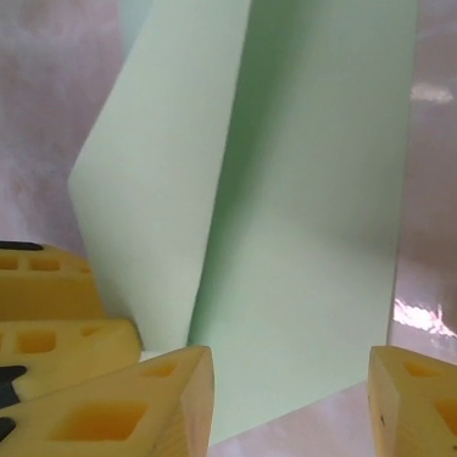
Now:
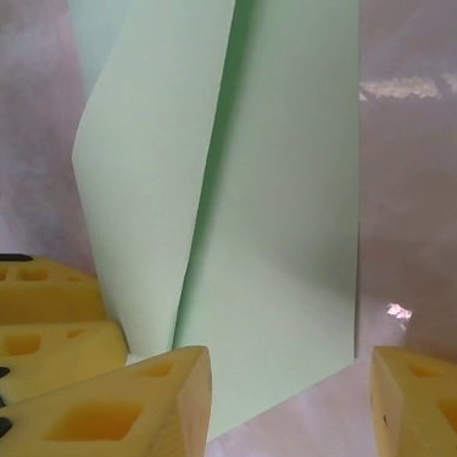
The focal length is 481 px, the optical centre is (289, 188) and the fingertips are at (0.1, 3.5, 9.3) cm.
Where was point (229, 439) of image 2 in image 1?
[249, 437]
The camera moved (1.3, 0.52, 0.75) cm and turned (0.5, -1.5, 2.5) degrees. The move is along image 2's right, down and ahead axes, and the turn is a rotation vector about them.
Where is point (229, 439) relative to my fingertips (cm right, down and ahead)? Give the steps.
In image 1: (249, 437)
Lens distortion: small
With the camera's turn undone = (249, 437) rotated by (-0.5, 1.5, -2.5) degrees = (273, 443)
Disparity in x = 273 - 229 = 44 px
Pixels from centre = 273 - 289 = -16 px
Depth = (focal length · move right - pixels from centre · move ahead) / disparity = (481 · 1.3 - (-16) · 0.75) / 44 = (625.3 - (-12)) / 44 = 637.3 / 44 = 14.5 cm
Right of the camera = (x - centre x) · depth / focal length = (229 - 289) · 14.5 / 481 = -1.8 cm
Down from the camera = (y - centre y) · depth / focal length = (439 - 188) · 14.5 / 481 = 7.6 cm
From the fingertips = (right, down, depth) - fingertips = (-1.8, 7.6, 14.5) - (0.1, 3.5, 9.3) = (-1.9, 4.1, 5.2) cm
If I closed now, would that point be between the fingertips? no
